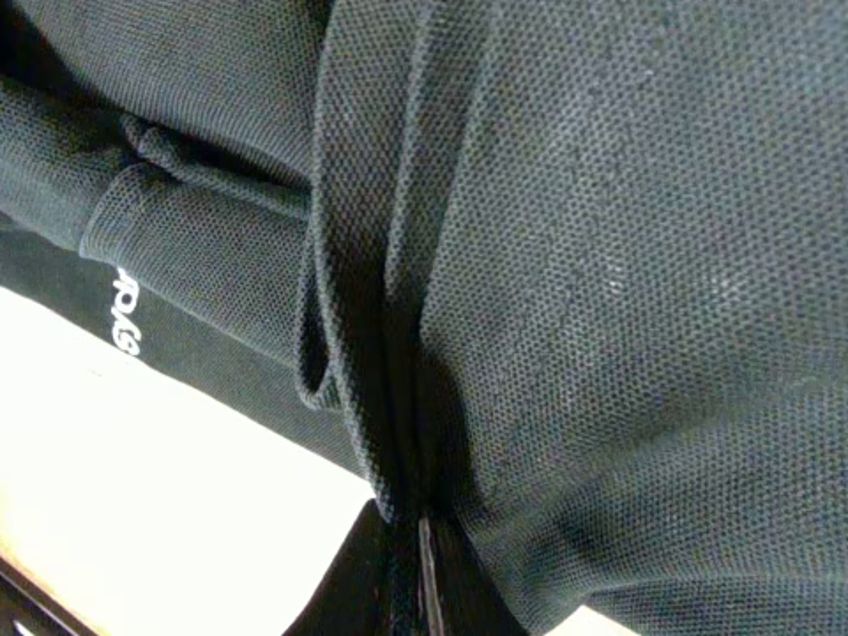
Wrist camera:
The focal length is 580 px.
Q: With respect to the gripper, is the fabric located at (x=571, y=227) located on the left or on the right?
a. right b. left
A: a
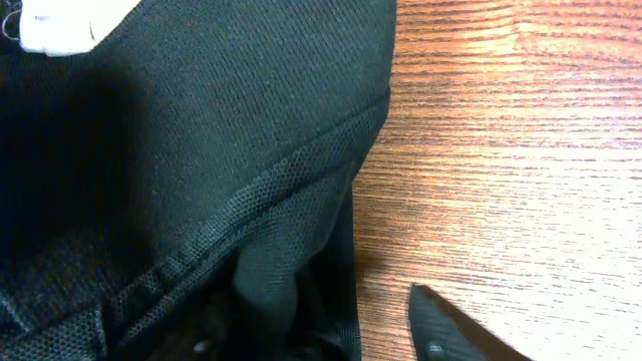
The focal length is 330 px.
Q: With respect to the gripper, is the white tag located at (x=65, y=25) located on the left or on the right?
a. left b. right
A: a
